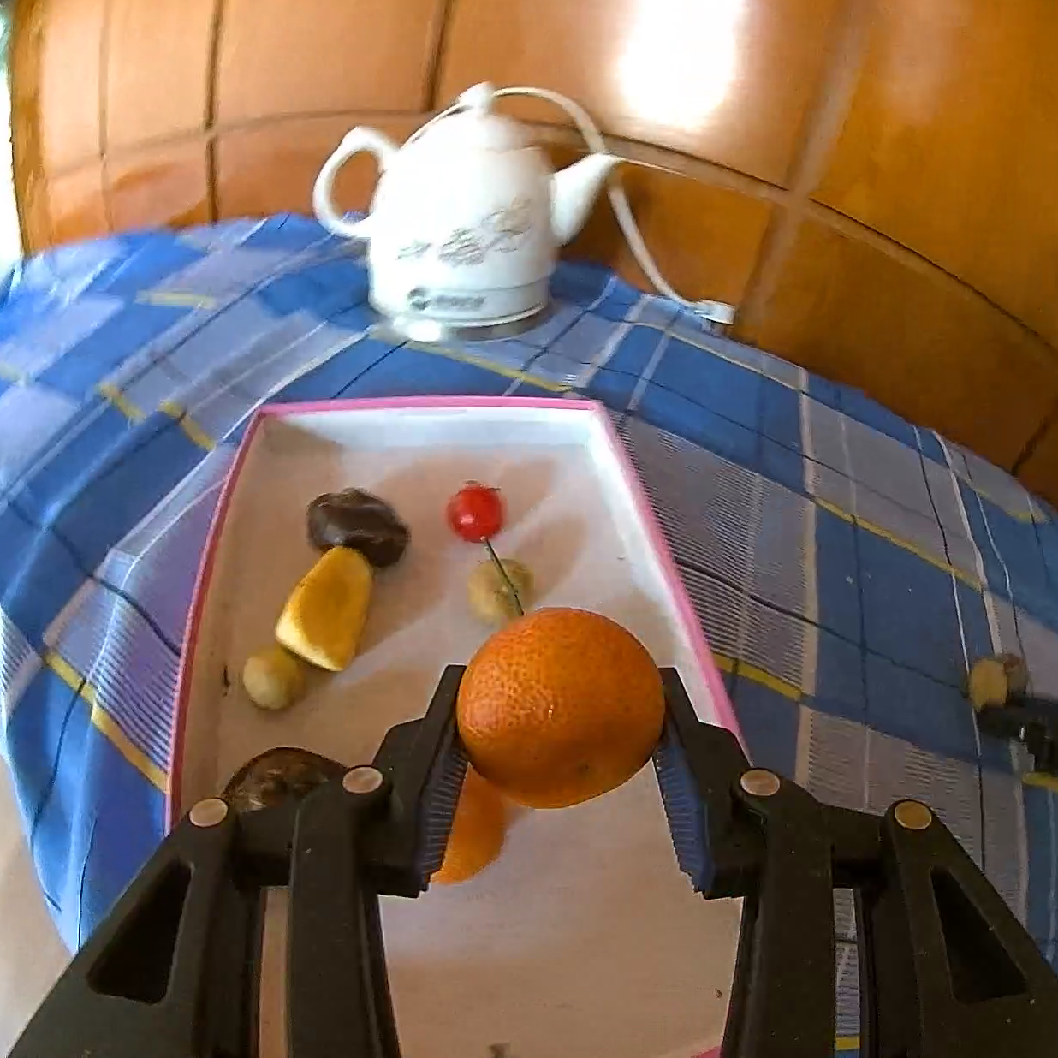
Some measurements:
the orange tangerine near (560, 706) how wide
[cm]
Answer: I'd estimate 4.0 centimeters.
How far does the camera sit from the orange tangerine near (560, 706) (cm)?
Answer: It's 8.8 centimeters away.
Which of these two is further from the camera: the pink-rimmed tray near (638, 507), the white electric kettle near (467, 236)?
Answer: The white electric kettle, by depth.
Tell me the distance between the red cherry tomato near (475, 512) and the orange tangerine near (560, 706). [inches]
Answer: Just about 5.8 inches.
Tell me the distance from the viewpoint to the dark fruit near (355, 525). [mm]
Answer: 194 millimeters, roughly.
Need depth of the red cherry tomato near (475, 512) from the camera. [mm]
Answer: It's about 225 millimeters away.
